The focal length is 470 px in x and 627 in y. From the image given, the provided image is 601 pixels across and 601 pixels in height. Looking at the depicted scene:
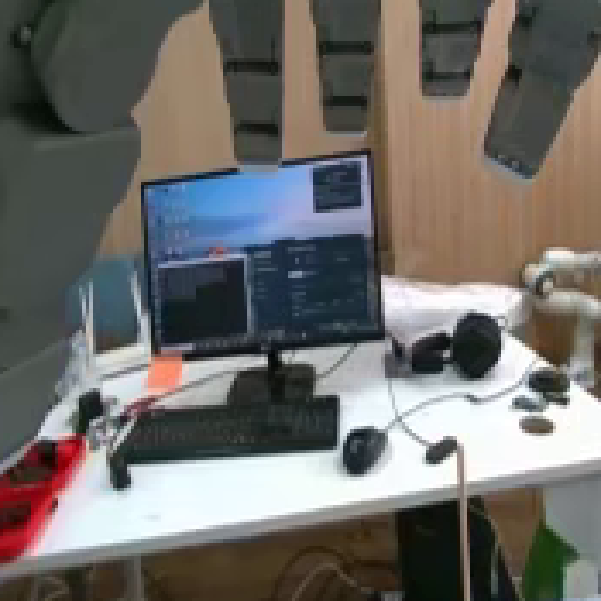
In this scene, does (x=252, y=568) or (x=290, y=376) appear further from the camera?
(x=252, y=568)

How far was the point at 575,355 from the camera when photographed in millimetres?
2657

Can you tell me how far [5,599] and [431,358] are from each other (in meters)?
1.756

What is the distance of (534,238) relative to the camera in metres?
2.743

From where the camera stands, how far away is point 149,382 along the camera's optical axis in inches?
43.13

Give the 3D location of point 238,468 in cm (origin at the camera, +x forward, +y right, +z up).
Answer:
(87.3, -11.2, -23.0)

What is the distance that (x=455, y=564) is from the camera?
102.1 cm

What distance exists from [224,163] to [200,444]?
203.2cm

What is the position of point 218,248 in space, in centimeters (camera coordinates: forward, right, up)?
(110.4, -19.2, 9.2)

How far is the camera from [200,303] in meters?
1.115

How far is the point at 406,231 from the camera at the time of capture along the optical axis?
2.690 m

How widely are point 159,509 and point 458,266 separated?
2283 mm

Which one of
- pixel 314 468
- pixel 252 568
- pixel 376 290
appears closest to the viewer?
pixel 314 468

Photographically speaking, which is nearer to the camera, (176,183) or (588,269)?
(176,183)

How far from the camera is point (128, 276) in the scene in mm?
2592

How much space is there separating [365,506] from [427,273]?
211.1cm

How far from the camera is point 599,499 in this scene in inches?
30.48

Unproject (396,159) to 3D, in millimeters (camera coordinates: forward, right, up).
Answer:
(2612, 542, 599)

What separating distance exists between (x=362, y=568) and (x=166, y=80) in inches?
85.89

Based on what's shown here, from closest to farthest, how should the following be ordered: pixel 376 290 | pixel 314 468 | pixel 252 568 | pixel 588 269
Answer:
pixel 314 468, pixel 376 290, pixel 252 568, pixel 588 269

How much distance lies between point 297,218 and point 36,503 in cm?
65.4

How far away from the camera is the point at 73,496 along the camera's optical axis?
2.842ft

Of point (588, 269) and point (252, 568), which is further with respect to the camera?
point (588, 269)
